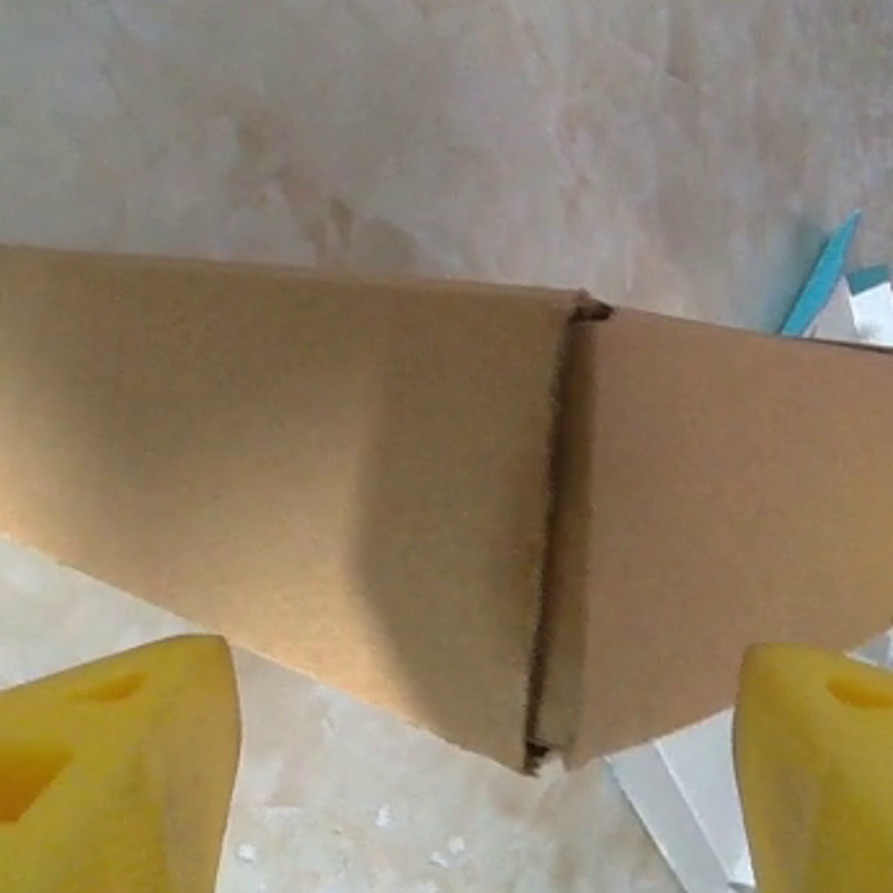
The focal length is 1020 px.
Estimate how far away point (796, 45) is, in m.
0.51
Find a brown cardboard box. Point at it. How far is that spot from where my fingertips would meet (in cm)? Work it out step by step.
Where the fingertips would meet: at (487, 691), depth ≈ 9.4 cm
Brown cardboard box: at (509, 512), depth ≈ 11.0 cm
Ahead = object depth − fingertip depth = 11.0 − 9.4 = 1.6 cm
Right of the fingertips ≈ 0.3 cm
Down from the fingertips ≈ -1.4 cm
Straight-line distance = √(ahead² + right² + down²) = √(1.6² + 0.3² + (-1.4)²) = 2.1 cm
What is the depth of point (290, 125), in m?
0.27
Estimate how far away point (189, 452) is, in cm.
14.7
